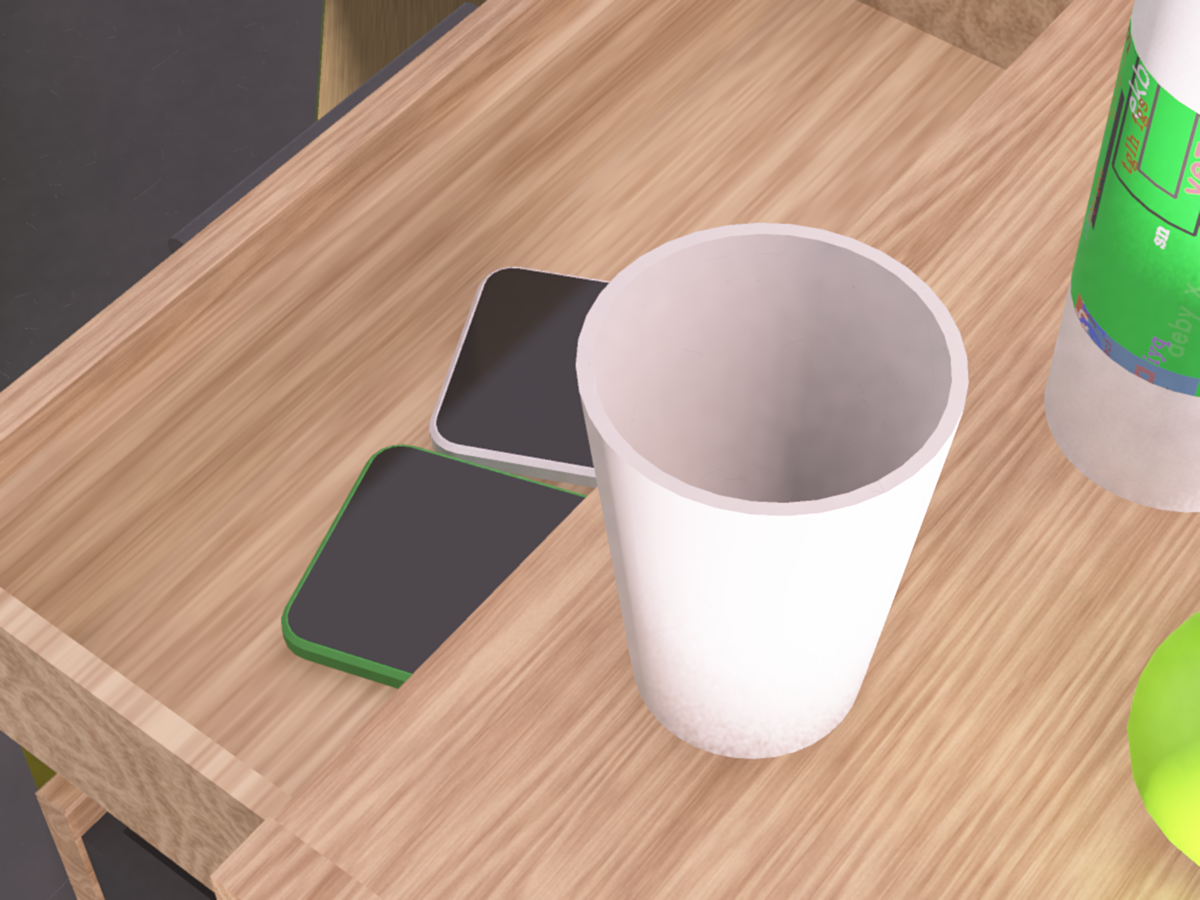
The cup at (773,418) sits 460 millimetres from the camera.
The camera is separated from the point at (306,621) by 598 millimetres.
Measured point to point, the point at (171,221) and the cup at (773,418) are 2164 millimetres apart.
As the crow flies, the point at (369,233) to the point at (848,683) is 236 millimetres.
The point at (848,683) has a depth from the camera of 453 millimetres.
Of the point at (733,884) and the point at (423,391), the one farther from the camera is the point at (423,391).
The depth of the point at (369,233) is 627 millimetres.
